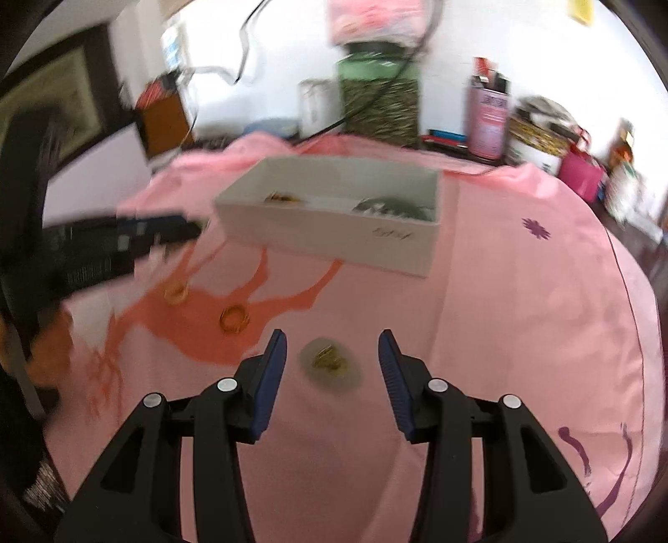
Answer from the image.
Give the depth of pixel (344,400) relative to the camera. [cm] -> 12.5 cm
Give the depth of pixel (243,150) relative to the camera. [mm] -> 340 mm
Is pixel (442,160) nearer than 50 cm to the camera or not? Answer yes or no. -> yes
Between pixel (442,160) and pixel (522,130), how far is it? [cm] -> 14.7 cm
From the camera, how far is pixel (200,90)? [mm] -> 494 mm
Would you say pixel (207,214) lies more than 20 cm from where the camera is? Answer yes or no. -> yes
